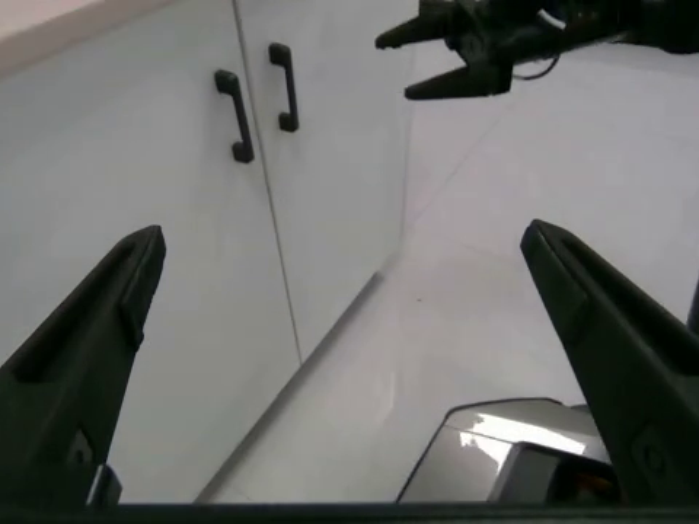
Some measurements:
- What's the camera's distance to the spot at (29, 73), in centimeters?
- Depth: 32.3 centimeters.
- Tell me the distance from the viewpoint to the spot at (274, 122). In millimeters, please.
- Looks like 591 millimeters.
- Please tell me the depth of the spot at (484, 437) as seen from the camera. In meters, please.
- The spot at (484, 437) sits about 0.680 meters away.
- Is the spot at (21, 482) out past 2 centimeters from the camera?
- yep
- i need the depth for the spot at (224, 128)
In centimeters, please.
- 52.0 centimeters from the camera.
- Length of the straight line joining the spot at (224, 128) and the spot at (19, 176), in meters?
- I'd say 0.225 meters.
